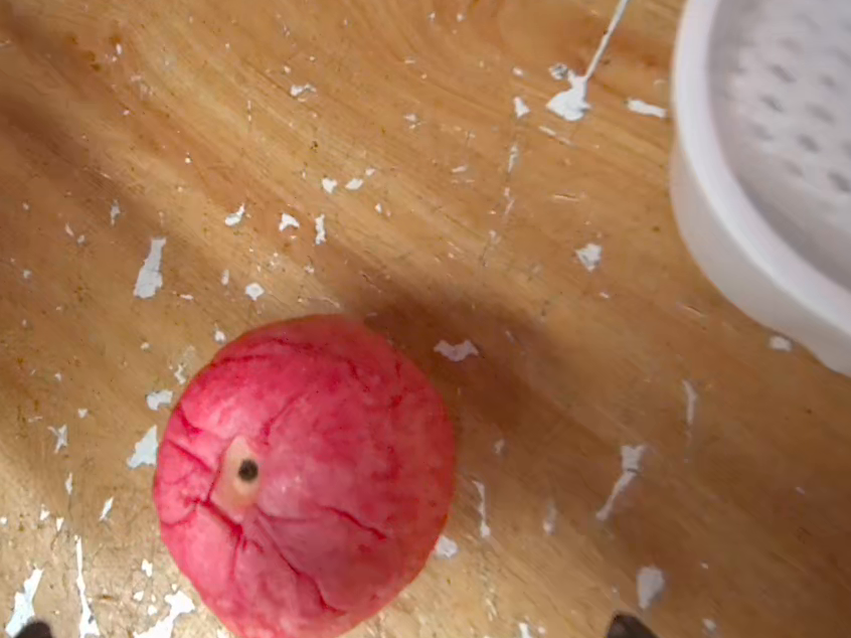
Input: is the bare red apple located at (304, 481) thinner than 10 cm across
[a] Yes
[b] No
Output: [a]
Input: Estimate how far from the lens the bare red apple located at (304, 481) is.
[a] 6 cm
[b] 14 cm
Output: [b]
